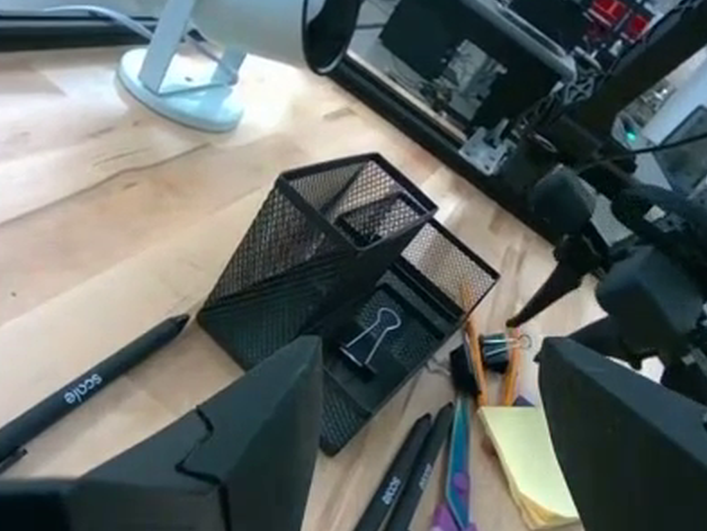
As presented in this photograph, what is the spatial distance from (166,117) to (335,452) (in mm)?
298

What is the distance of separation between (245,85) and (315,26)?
0.532 ft

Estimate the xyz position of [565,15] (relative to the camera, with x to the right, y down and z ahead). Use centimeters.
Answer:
(43.9, -51.7, 117.4)

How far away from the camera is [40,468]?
220 mm

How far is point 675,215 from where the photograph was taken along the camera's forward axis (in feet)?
1.164

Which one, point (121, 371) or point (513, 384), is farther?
point (513, 384)

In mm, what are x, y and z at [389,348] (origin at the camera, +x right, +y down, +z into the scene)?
(23, 53, 373)

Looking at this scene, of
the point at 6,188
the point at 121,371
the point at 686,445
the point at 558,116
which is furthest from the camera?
the point at 558,116

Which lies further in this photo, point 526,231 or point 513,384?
point 526,231

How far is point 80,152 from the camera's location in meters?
0.373

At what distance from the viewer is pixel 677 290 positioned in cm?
32.4

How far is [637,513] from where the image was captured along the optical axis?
7.2 centimetres

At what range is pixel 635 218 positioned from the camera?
38.0 centimetres

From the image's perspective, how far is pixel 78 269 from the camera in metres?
0.302

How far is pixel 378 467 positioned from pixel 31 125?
0.962 feet

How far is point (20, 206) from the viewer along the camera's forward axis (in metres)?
0.313

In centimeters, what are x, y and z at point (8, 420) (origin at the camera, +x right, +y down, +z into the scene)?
(-13.1, 5.9, 22.8)

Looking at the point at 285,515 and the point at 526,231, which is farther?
the point at 526,231

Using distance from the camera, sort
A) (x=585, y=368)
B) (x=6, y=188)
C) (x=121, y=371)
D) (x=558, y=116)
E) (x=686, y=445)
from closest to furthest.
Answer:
1. (x=686, y=445)
2. (x=585, y=368)
3. (x=121, y=371)
4. (x=6, y=188)
5. (x=558, y=116)

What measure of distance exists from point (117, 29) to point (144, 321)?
1.036 ft

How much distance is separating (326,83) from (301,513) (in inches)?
26.73

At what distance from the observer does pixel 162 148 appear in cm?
42.6

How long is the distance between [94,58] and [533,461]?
44.1 cm
